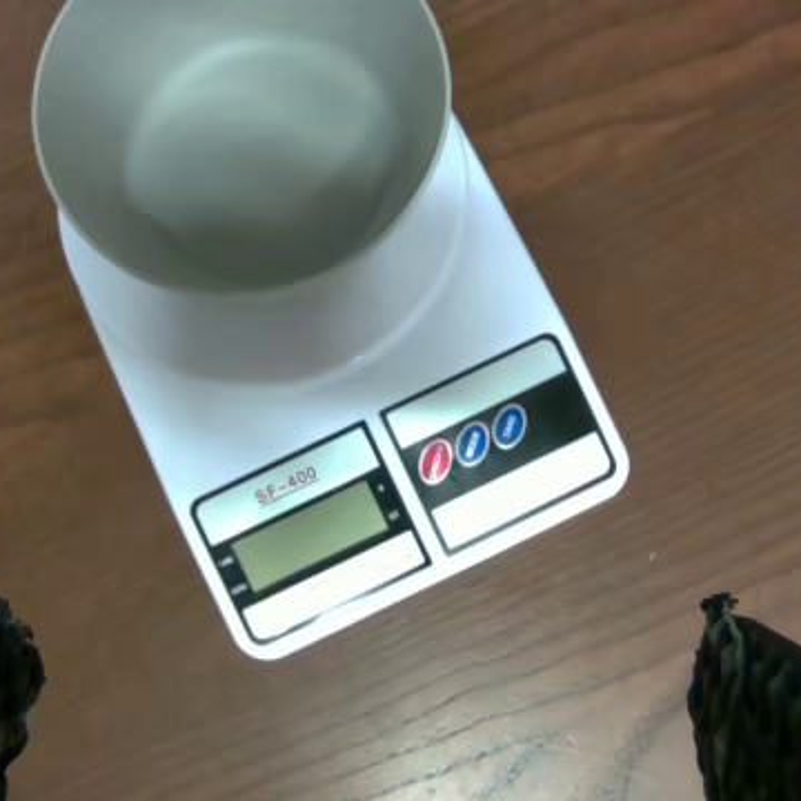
Operator: If the display is pushed straight away from the TARE button near (470, 446), which way does the display slide in the image, left or right?
[a] left
[b] right
Robot: a
Operator: To find the TARE button near (470, 446) in the image after spotting the display, should I look right or left?
[a] right
[b] left
Robot: a
